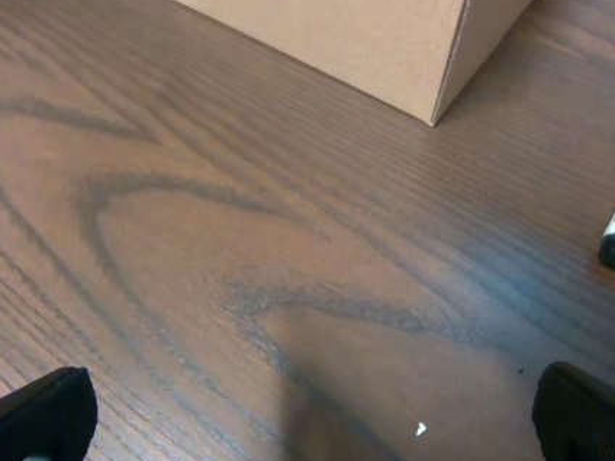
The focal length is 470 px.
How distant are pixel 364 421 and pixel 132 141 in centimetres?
17.7

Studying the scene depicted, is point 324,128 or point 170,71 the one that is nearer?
point 324,128

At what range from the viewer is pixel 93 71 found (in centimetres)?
27.1

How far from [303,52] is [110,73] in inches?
4.41

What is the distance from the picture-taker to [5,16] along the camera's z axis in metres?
0.299

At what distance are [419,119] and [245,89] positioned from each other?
0.096m

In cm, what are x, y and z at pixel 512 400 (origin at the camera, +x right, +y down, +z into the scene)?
(7.7, 6.4, 17.6)

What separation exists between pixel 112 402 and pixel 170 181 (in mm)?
103

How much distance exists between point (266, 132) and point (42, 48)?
156 mm

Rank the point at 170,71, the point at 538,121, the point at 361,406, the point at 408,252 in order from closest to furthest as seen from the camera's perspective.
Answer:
the point at 361,406, the point at 408,252, the point at 538,121, the point at 170,71

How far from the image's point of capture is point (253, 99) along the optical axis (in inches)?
10.08

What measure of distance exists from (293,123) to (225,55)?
67mm

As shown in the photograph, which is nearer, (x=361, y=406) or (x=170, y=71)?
(x=361, y=406)

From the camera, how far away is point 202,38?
28.2cm

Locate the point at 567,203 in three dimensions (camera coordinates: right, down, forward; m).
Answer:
(0.121, -0.013, 0.217)

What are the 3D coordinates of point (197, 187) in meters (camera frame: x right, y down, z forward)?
(-0.053, -0.021, 0.229)

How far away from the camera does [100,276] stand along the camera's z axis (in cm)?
20.8

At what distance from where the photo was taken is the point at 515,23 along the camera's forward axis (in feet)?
0.918

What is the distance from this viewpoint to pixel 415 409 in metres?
0.177

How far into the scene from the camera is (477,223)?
214 millimetres

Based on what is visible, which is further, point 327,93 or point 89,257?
point 327,93

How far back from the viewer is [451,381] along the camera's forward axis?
0.593ft

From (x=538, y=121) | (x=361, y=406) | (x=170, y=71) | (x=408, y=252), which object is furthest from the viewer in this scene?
(x=170, y=71)
